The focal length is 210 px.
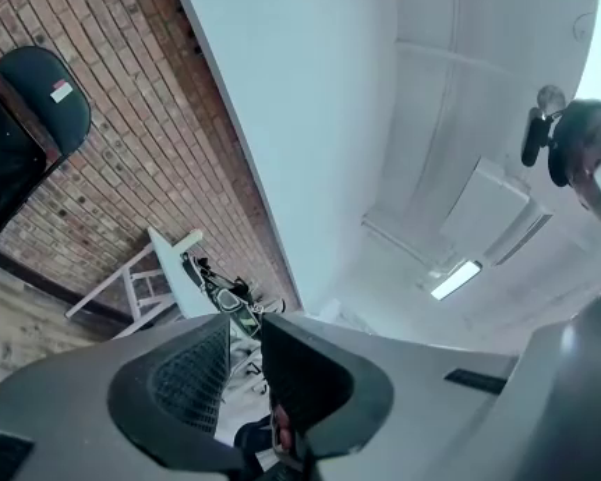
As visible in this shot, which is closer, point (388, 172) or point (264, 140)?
point (264, 140)

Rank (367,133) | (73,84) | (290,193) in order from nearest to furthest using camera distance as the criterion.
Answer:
1. (73,84)
2. (290,193)
3. (367,133)

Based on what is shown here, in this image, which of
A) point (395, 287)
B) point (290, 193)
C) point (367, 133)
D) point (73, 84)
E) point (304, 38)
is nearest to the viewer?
point (73, 84)

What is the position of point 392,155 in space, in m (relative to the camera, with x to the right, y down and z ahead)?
(1.071, -0.921, 2.268)

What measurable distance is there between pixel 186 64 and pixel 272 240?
1511 mm

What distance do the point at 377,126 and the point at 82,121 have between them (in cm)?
212.0

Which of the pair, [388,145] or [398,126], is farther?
[388,145]

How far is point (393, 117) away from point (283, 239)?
163.8 centimetres

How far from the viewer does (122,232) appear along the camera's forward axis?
2.683 ft

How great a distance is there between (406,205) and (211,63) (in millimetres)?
2685

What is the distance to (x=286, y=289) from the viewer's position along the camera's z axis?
9.730ft

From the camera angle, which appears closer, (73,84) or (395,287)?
(73,84)

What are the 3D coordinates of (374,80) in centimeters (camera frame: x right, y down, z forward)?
(63.4, -118.9, 136.6)

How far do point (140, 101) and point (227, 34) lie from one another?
1.448ft

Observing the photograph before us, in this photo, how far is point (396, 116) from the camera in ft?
6.154

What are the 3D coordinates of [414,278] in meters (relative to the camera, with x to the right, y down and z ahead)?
(1.743, 0.587, 3.193)

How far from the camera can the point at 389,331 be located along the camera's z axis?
12.966 ft

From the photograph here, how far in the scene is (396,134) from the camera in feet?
6.694

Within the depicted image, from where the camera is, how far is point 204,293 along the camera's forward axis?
1.054 m

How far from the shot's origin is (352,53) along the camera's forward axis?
1.050 meters

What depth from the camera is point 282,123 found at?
1.009m

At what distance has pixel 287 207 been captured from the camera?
1.512 meters

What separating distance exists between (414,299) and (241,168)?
136.07 inches
